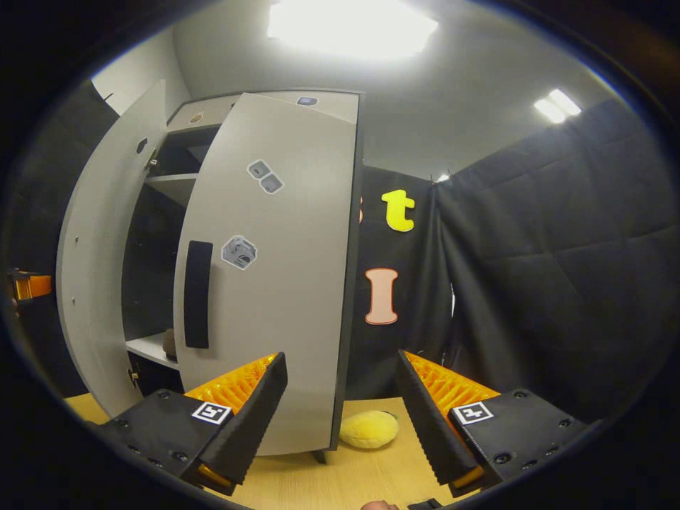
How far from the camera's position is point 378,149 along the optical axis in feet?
3.92

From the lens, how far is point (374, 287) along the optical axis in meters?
1.07

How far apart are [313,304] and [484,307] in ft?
2.61

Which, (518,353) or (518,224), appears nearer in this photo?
(518,353)

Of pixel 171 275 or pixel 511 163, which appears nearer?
pixel 171 275

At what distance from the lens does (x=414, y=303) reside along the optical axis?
1077mm

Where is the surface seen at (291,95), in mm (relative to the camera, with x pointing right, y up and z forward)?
(-125, 465, 431)

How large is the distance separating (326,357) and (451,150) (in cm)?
152.1

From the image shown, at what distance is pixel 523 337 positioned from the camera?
0.55 metres

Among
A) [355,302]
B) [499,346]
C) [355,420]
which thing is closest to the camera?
[355,420]

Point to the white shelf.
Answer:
(144,348)

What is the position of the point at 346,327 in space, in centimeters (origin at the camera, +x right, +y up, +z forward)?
(0.9, -12.5, 32.6)

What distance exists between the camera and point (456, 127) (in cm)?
118.6

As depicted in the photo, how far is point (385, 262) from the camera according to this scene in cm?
110.5

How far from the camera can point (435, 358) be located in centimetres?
94.7

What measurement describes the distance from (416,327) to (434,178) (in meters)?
0.96

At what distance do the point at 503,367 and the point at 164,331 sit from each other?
45.39 inches

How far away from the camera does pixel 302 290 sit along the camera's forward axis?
315 millimetres
